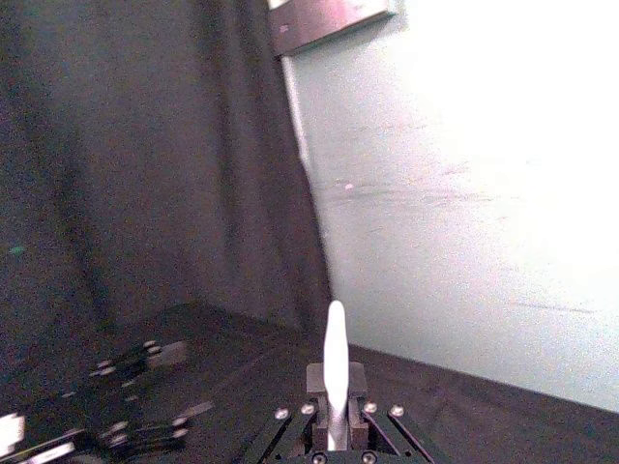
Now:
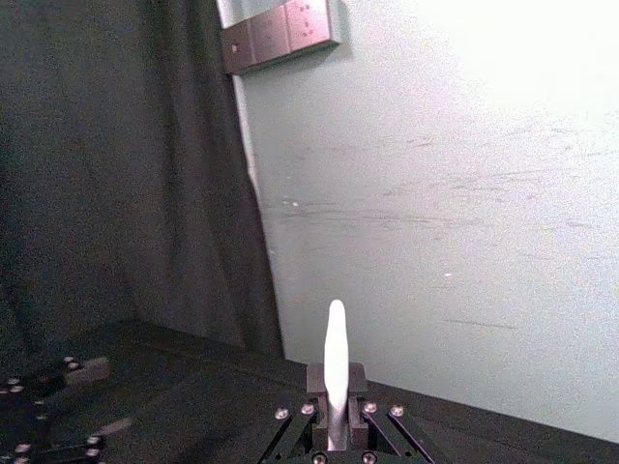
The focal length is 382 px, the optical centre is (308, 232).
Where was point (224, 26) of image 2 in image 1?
[272, 7]
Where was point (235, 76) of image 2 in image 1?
[285, 58]
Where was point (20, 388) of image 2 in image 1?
[111, 369]
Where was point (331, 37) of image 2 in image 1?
[386, 8]
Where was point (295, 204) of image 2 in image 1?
[349, 186]
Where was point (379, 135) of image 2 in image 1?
[437, 111]
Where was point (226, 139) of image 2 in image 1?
[278, 123]
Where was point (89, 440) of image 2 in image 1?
[176, 421]
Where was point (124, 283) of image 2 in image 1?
[187, 268]
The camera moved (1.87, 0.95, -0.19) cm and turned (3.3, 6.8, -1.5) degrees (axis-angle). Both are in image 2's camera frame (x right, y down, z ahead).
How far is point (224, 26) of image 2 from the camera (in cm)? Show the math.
Match in image 1: (272, 7)
Lens distortion: small
Without the rotation = (272, 7) rotated by (-3.3, -6.8, 1.5) degrees = (233, 31)
Shift in x = 233 - 224 = 9 px, too small to triangulate
Depth by eye ≈ 78.4 cm
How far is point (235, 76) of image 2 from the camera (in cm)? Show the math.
Match in image 1: (285, 58)
Lens distortion: small
Without the rotation = (285, 58) rotated by (-3.3, -6.8, 1.5) degrees = (244, 81)
Shift in x = 244 - 235 = 9 px, too small to triangulate
Depth by eye ≈ 81.8 cm
